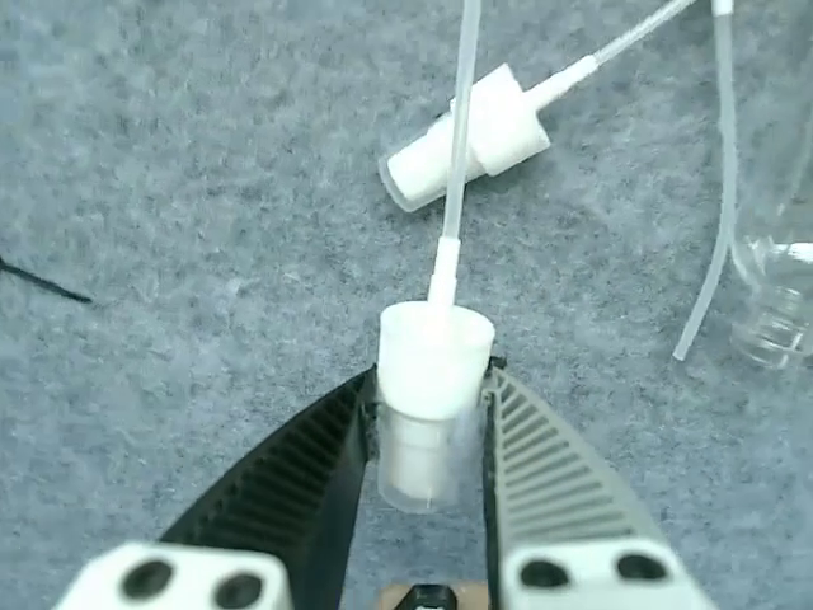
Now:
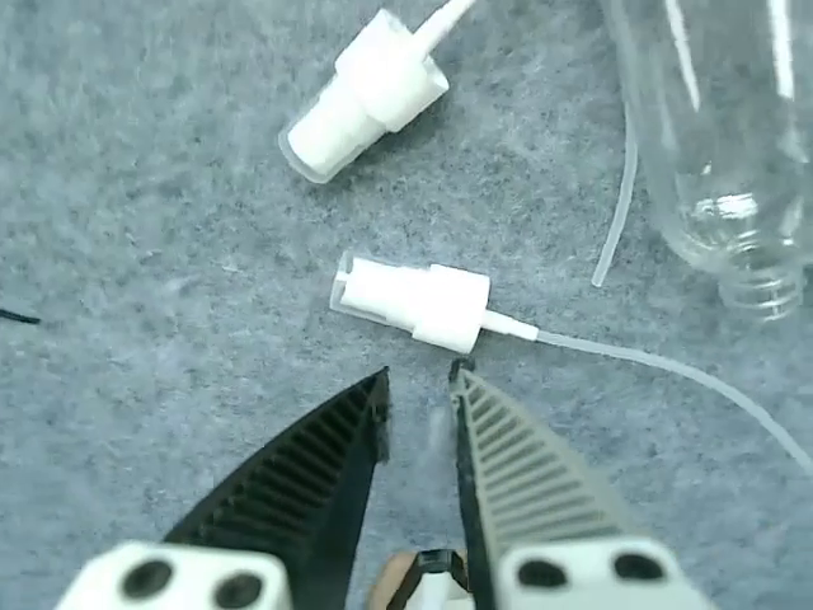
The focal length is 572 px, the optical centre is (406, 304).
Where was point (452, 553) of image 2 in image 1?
[449, 590]
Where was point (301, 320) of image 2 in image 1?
[351, 338]
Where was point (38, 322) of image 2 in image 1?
[85, 301]
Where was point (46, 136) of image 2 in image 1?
[138, 124]
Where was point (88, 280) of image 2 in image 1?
[146, 267]
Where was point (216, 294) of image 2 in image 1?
[273, 299]
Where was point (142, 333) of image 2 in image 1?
[189, 327]
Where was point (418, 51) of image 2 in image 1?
[532, 106]
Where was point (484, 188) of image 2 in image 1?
[554, 240]
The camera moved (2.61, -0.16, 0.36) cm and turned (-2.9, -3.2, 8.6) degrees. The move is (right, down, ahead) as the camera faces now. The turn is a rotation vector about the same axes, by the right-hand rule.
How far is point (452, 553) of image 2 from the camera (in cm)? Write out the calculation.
Same point in image 1: (449, 590)
Lens distortion: small
With the camera's turn undone = (449, 590) rotated by (2.9, 3.2, -8.6) degrees = (519, 545)
Parallax in x = 519 − 452 = 67 px
Pixels from centre = 519 − 406 = 113 px
Depth = (focal length × move right − pixels from centre × move ahead) / parallax = (572 × 2.61 − 113 × 0.36) / 67 = (1492.92 − 40.68) / 67 = 1452.24 / 67 = 21.7 cm
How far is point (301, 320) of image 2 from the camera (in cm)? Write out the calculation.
Same point in image 1: (351, 338)
Lens distortion: small
With the camera's turn undone = (351, 338) rotated by (2.9, 3.2, -8.6) degrees = (387, 314)
Parallax in x = 387 − 301 = 86 px
Pixels from centre = 387 − 406 = -19 px
Depth = (focal length × move right − pixels from centre × move ahead) / parallax = (572 × 2.61 − (-19) × 0.36) / 86 = (1492.92 − (-6.84)) / 86 = 1499.76 / 86 = 17.4 cm
